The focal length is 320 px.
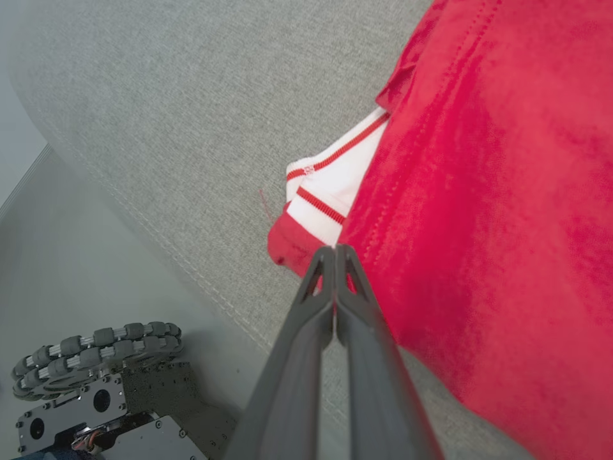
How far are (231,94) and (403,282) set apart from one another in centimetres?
14.4

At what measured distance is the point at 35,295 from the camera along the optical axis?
63.4 cm

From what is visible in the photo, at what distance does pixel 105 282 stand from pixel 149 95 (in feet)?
1.75

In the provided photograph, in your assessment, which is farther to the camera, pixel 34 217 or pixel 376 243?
pixel 34 217

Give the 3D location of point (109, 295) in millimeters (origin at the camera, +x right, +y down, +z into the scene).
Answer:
(-373, 124, 606)

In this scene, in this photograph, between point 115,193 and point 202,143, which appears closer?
point 202,143

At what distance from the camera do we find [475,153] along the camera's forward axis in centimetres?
10.6

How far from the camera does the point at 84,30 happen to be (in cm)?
25.2

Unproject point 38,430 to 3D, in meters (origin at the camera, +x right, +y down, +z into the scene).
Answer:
(-0.347, 0.260, 0.403)

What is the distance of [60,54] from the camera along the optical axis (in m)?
0.26

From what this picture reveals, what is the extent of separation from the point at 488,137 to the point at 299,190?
2.89 inches

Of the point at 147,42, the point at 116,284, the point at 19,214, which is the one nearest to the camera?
the point at 147,42

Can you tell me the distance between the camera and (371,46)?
158mm

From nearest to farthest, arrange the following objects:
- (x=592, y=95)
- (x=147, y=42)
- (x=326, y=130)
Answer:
(x=592, y=95), (x=326, y=130), (x=147, y=42)

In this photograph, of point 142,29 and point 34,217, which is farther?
point 34,217

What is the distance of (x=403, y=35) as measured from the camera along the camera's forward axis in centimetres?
15.3

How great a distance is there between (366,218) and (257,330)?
0.296 feet

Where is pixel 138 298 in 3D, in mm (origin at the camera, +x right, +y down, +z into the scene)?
(-317, 129, 604)

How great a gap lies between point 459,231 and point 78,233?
2.416 feet

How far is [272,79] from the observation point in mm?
174

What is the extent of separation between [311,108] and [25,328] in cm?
76.5

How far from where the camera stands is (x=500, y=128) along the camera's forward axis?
102 mm

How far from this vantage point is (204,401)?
487 mm
